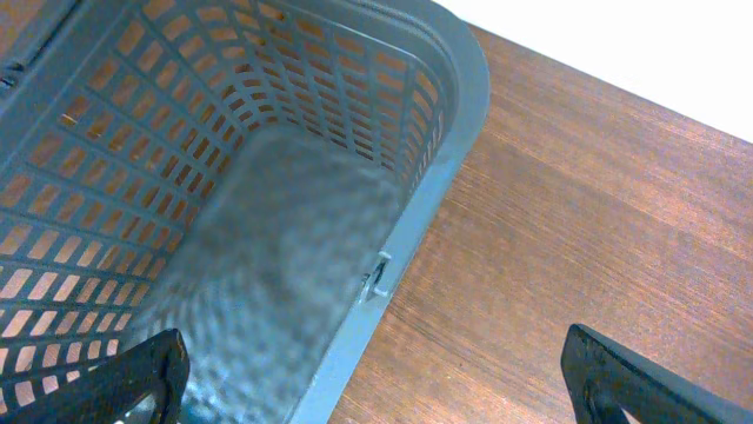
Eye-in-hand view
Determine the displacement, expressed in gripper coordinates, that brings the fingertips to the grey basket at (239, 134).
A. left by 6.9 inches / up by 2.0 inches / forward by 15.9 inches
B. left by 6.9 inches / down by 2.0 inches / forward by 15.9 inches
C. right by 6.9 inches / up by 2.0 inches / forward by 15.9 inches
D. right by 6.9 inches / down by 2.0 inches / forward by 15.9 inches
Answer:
B. left by 6.9 inches / down by 2.0 inches / forward by 15.9 inches
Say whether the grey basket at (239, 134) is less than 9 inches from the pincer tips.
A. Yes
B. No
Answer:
B. No
